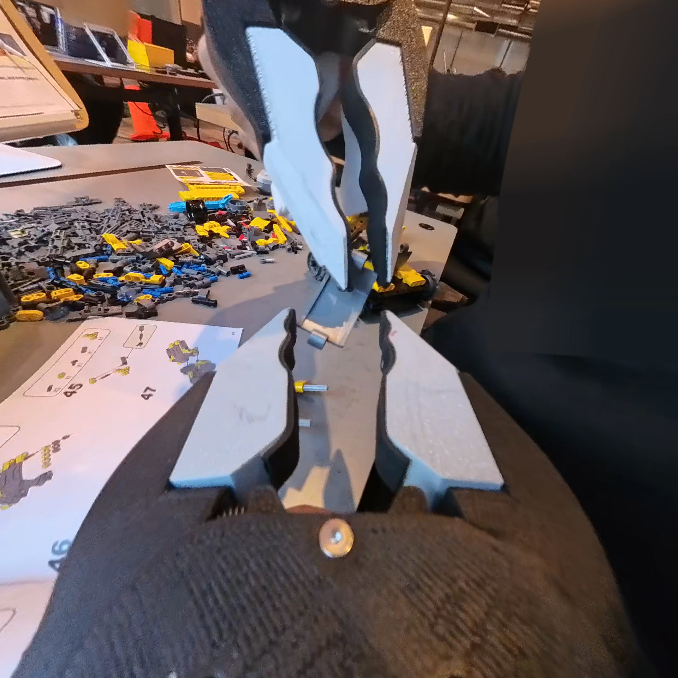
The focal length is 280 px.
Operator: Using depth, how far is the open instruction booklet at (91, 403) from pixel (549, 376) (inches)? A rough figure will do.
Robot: 11
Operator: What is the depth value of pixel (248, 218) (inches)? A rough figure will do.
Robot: 18
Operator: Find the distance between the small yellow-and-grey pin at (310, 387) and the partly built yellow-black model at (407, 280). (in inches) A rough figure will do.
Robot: 7
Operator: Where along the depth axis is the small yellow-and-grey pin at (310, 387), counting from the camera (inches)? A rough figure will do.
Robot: 8
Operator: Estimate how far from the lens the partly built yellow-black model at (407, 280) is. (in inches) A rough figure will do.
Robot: 13
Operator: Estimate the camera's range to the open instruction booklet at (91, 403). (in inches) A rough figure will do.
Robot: 7
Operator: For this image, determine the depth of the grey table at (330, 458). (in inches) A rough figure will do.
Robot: 8
